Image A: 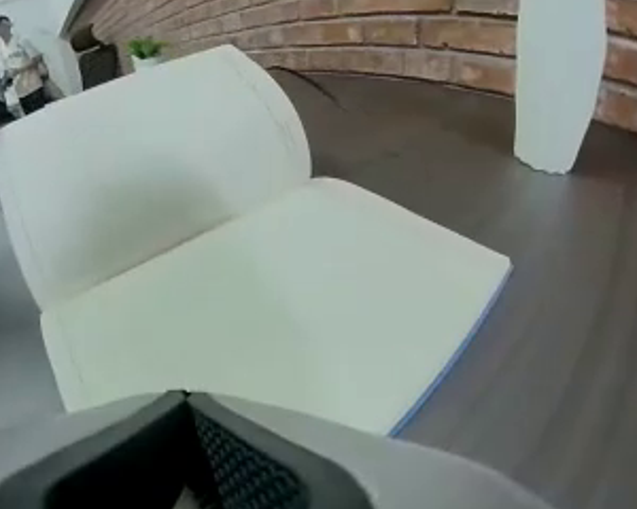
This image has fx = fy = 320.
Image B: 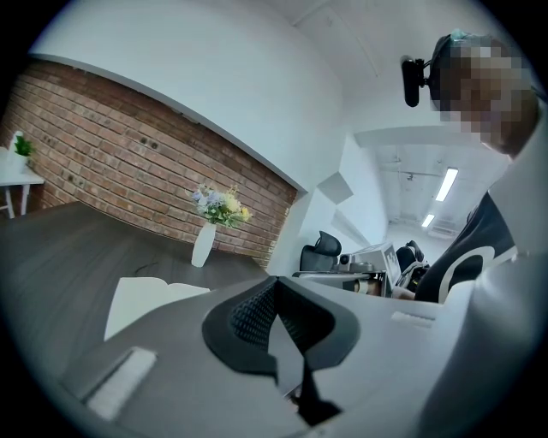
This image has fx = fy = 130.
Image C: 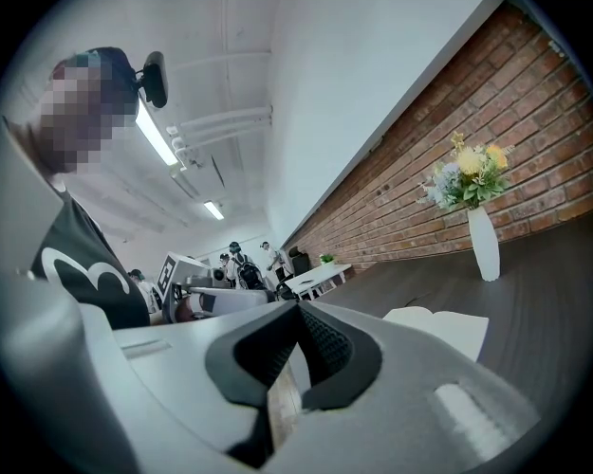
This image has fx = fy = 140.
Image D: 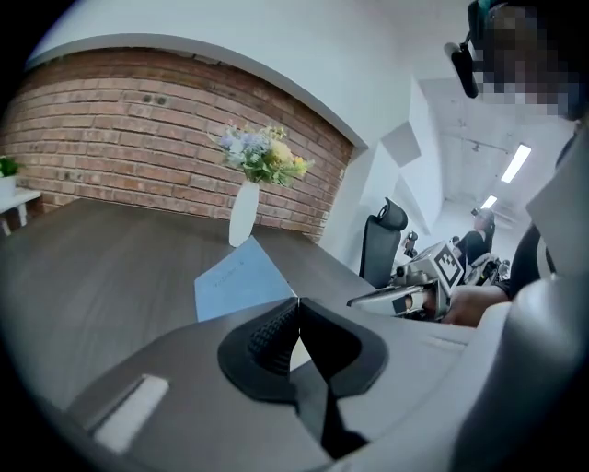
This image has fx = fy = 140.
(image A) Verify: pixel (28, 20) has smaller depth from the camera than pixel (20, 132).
nope

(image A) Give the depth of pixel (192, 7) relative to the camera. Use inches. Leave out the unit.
35.6

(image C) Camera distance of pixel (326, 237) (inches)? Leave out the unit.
64.8

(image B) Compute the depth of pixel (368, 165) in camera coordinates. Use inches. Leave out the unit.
76.2

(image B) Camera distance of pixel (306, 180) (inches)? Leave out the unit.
39.8

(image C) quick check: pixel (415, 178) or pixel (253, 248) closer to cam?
pixel (415, 178)

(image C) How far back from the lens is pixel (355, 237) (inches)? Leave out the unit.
45.7

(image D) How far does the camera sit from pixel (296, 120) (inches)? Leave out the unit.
23.3

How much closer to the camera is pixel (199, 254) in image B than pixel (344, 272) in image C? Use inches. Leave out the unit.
34.5

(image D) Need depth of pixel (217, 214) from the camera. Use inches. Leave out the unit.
23.4

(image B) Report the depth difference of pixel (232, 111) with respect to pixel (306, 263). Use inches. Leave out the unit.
-12.2

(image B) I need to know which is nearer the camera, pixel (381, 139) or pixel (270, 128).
pixel (270, 128)

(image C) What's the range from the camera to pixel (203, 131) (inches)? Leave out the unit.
50.2

